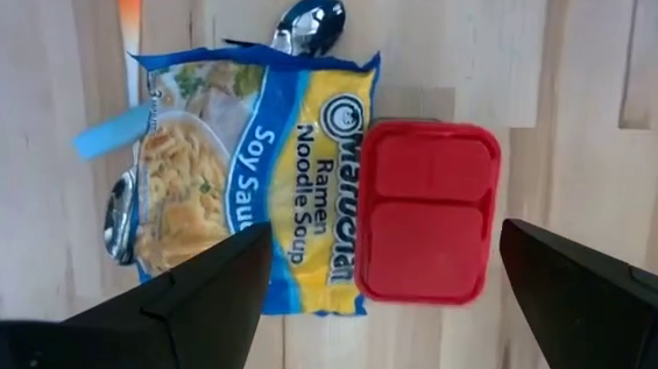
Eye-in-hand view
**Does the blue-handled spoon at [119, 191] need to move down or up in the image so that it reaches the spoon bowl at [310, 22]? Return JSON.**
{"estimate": "up"}

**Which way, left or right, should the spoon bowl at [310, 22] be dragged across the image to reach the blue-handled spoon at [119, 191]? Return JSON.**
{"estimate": "left"}

